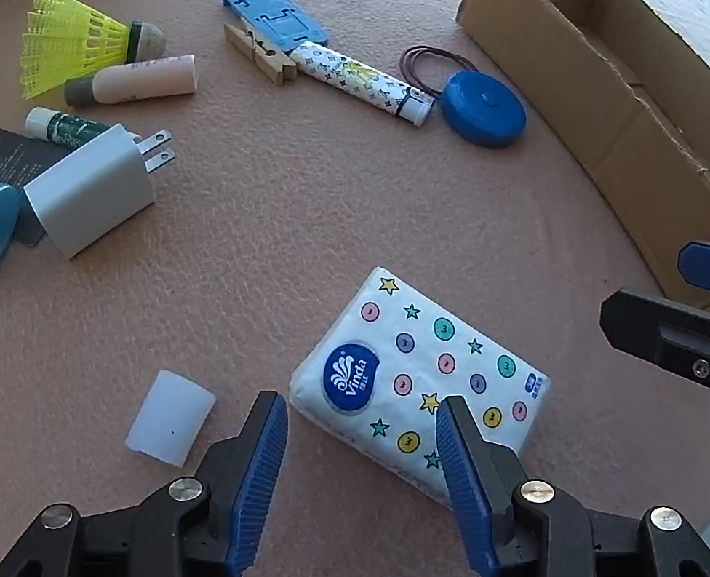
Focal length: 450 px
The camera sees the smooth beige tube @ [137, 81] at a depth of 18.6 cm.
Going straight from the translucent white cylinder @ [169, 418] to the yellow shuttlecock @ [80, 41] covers 18.8 cm.
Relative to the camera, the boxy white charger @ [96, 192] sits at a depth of 14.3 cm.
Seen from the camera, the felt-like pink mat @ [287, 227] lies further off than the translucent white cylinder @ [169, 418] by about 5.0 cm.
